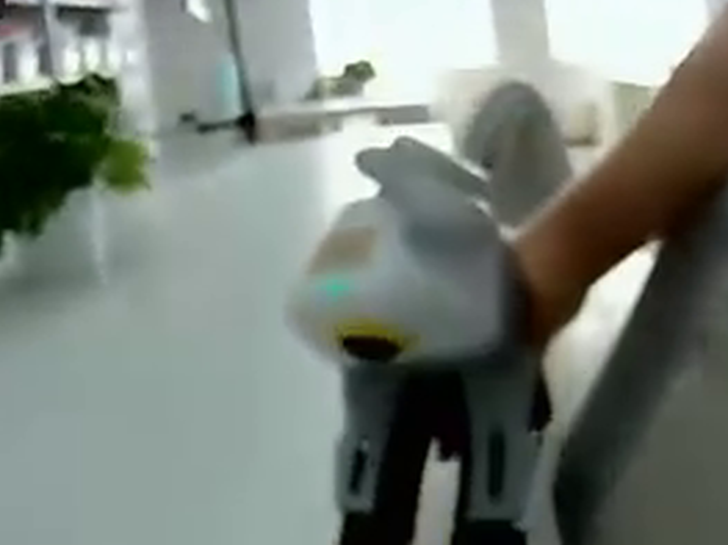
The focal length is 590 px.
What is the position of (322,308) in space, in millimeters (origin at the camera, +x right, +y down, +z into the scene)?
(-14, 12, 192)

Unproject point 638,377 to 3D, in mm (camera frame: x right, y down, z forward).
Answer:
(153, 56, 298)

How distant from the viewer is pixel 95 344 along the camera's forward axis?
0.57 metres

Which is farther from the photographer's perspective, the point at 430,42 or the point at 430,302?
the point at 430,42

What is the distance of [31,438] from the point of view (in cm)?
40.5

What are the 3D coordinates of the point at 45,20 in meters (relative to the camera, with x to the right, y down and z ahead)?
(-1.906, -1.574, 2.980)

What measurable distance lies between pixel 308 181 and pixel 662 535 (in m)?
1.07

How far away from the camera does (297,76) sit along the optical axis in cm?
501.5

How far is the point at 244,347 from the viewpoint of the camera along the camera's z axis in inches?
20.88

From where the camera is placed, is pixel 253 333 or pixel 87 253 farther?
pixel 87 253

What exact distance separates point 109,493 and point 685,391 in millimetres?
352

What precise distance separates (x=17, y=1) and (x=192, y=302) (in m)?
3.15

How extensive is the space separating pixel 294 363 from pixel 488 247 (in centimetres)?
31.8

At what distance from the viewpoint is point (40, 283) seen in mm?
792

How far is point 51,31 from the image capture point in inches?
120.50

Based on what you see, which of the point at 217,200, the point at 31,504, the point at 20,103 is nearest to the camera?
the point at 31,504

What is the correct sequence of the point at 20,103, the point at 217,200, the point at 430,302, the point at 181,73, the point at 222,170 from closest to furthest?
the point at 430,302
the point at 20,103
the point at 217,200
the point at 222,170
the point at 181,73

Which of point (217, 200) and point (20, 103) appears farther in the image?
point (217, 200)

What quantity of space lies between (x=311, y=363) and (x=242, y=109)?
73.52 inches

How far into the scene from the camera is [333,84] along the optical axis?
4250 mm

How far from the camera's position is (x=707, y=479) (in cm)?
23.4

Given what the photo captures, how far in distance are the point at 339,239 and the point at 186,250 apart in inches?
27.35

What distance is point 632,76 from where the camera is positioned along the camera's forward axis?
472.4 centimetres
